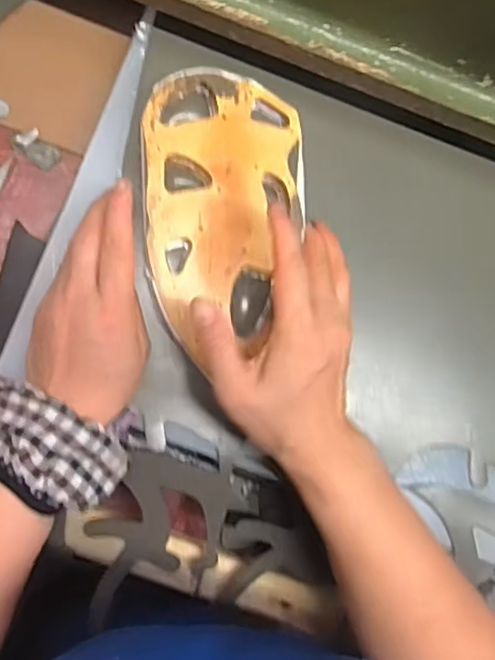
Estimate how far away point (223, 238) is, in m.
0.400
